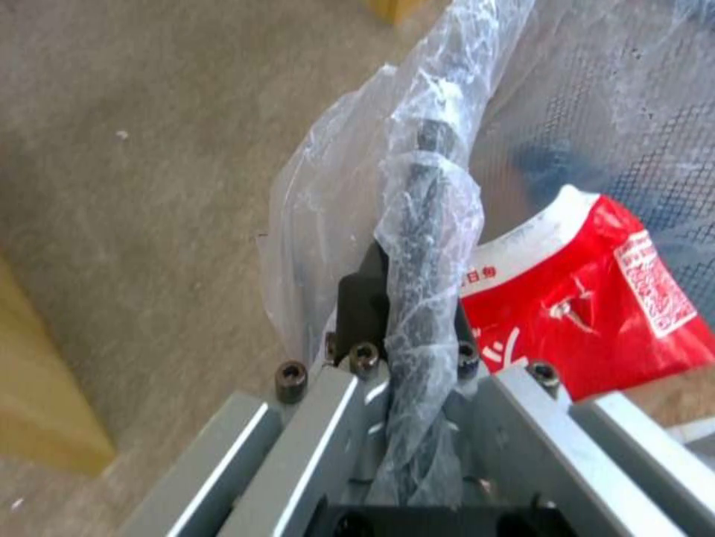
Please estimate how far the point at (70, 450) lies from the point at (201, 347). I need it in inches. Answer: 5.4
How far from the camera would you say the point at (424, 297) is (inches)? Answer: 3.7
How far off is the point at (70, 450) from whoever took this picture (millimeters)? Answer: 306
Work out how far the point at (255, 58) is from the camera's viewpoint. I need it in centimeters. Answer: 58.9
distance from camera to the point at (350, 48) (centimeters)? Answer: 62.6
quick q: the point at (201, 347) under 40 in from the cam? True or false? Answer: true
